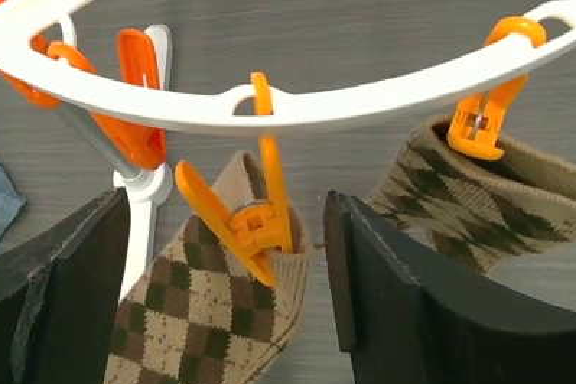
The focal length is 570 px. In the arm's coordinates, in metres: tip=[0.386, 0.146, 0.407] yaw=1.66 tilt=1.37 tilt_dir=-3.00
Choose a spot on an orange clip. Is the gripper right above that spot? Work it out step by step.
Orange clip: at (253, 228)
Spot straight below the gripper: (273, 267)
Gap right in the image ≈ -0.003 m
Gap up in the image ≈ 0.009 m
Image right, in the arm's axes = (cos(yaw), sin(yaw)) = (cos(1.66), sin(1.66)) = (-0.089, 0.996)
Image up, in the arm's axes = (-sin(yaw), cos(yaw)) = (-0.996, -0.089)
Move = gap right × image right + gap up × image up = -0.003 × (-0.089, 0.996) + 0.009 × (-0.996, -0.089) = (-0.009, -0.004) m
Target = tip + move = (0.386, 0.146) + (-0.009, -0.004) = (0.377, 0.142) m
Distance to move = √((-0.009)² + (-0.004)²) = 0.010 m
Lined up (within 0.02 m)? 0.010 < 0.02, so yes
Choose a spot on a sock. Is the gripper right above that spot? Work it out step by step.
Sock: at (198, 332)
Spot straight below the gripper: (273, 267)
Gap right in the image ≈ -0.035 m
Gap up in the image ≈ -0.018 m
Image right, in the arm's axes = (cos(yaw), sin(yaw)) = (cos(1.66), sin(1.66)) = (-0.089, 0.996)
Image up, in the arm's axes = (-sin(yaw), cos(yaw)) = (-0.996, -0.089)
Move = gap right × image right + gap up × image up = -0.035 × (-0.089, 0.996) + (-0.018) × (-0.996, -0.089) = (0.021, -0.033) m
Target = tip + move = (0.386, 0.146) + (0.021, -0.033) = (0.407, 0.113) m
Distance to move = √(0.021² + (-0.033)²) = 0.039 m
Lined up (within 0.02 m)? 0.039 ≥ 0.02, so no
